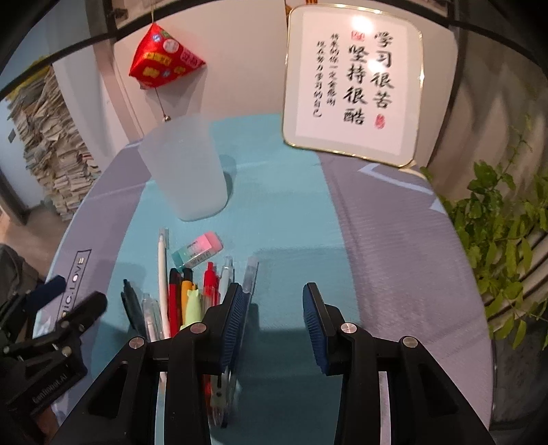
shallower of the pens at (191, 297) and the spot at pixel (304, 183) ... the pens at (191, 297)
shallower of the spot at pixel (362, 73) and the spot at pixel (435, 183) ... the spot at pixel (362, 73)
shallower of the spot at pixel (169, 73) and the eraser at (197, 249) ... the eraser at (197, 249)
